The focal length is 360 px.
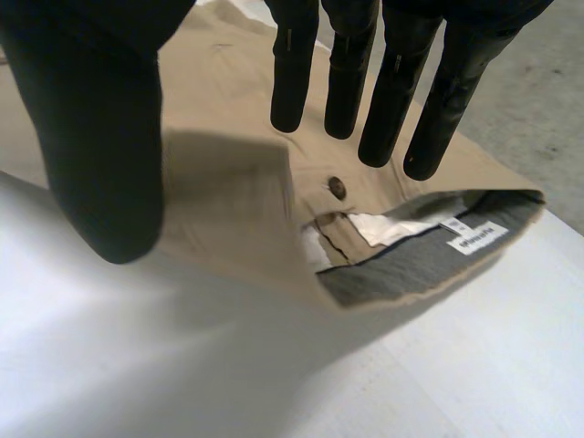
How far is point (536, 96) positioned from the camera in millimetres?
571

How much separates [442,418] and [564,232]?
19.21 inches

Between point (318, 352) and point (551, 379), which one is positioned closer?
point (318, 352)

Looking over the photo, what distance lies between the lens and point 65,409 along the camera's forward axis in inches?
4.60

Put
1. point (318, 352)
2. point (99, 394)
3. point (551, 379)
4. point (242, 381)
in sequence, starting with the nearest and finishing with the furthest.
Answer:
1. point (99, 394)
2. point (242, 381)
3. point (318, 352)
4. point (551, 379)

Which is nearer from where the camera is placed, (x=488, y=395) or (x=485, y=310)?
(x=488, y=395)

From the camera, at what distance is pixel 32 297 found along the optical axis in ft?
0.454

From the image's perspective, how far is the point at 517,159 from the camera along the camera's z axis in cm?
60.3

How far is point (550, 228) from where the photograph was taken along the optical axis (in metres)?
0.508

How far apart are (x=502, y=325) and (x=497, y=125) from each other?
473 millimetres

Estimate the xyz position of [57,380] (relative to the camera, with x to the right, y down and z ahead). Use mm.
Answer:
(-79, 56, 122)

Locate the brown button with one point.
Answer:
(337, 187)

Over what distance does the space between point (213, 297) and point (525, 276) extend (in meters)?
0.312

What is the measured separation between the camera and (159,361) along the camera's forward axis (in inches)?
5.59

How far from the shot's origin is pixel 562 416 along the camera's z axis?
0.709ft

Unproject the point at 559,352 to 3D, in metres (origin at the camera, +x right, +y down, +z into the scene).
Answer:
(0.202, 0.102, 0.266)

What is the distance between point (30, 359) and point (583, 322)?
1.334 ft

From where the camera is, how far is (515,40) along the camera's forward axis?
0.576 meters
